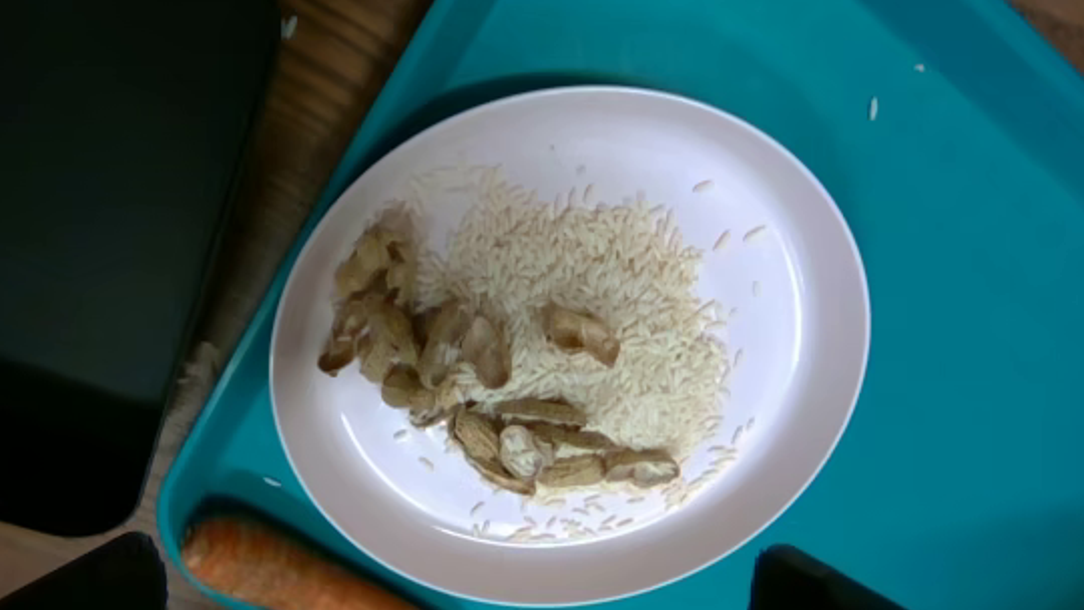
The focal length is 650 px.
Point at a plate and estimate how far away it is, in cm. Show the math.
Pixel: (643, 145)
Opposite edges: (272, 346), (868, 346)
Size in the image = 868 - 272 = 596 px
Real size ≈ 18.1 cm
Depth = focal length · real size / size in the image = 650 · 18.1 / 596 = 19.7 cm
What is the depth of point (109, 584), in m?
0.081
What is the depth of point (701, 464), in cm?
23.9
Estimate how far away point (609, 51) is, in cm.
18.0
